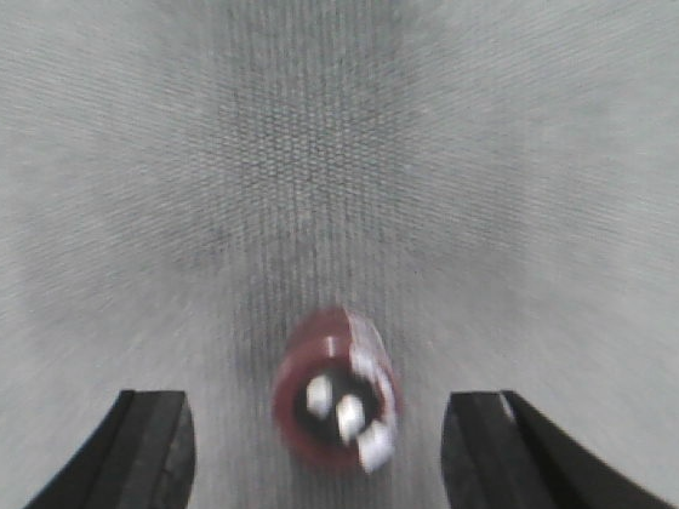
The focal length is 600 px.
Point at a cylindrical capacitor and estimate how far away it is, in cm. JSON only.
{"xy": [336, 396], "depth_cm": 14.4}
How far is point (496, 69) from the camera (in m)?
0.168
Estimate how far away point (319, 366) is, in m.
0.144
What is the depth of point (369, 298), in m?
0.180
